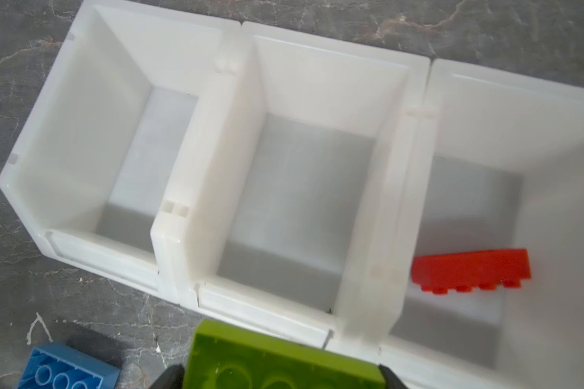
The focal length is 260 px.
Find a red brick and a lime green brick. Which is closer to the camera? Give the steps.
Red brick: at (472, 267), depth: about 17.2 cm
Lime green brick: at (277, 379), depth: about 8.3 cm
Compare the depths: 8.3 < 17.2
Closer to the camera: lime green brick
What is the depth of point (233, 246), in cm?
21.9
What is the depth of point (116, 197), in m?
0.240
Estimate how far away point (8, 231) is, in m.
0.248
